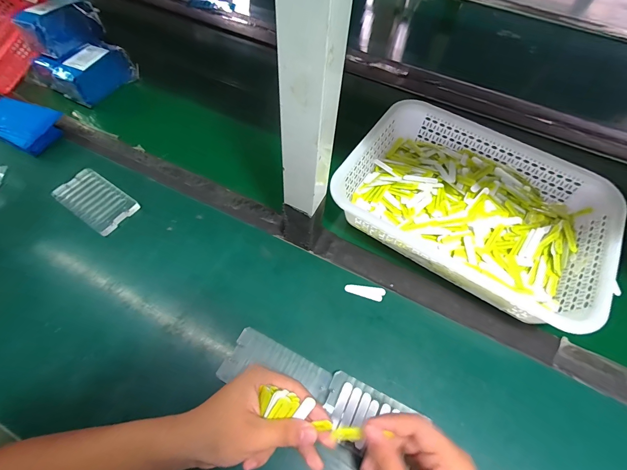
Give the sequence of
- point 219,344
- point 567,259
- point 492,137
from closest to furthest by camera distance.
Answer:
point 219,344, point 567,259, point 492,137

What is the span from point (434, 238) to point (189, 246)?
356 mm

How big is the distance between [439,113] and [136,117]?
0.640 metres

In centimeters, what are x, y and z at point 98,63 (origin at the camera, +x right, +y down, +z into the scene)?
(-41.0, -32.7, 61.0)

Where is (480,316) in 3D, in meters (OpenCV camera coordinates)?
(0.222, 0.108, 0.427)

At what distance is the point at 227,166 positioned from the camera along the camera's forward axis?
1089mm

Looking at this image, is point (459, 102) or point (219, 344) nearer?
point (219, 344)

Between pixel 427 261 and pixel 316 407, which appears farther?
pixel 427 261

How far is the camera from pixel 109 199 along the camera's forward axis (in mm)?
494

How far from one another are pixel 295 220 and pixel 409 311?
19.4cm

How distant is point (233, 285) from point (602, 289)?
1.501ft

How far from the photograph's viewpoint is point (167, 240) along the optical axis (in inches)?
18.84

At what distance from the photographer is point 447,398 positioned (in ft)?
1.242

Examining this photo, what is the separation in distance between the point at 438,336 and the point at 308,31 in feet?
1.204

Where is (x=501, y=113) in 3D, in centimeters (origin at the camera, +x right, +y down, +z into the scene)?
(41.4, -26.7, 70.5)

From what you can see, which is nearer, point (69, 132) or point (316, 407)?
point (316, 407)

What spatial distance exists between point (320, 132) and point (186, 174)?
338 millimetres

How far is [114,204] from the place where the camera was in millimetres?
492

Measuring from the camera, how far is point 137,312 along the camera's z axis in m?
0.418

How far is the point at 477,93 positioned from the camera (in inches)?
27.54

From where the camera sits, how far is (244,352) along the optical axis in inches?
15.41

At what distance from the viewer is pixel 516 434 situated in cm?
36.5

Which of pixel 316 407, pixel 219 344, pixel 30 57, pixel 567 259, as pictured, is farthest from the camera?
pixel 30 57
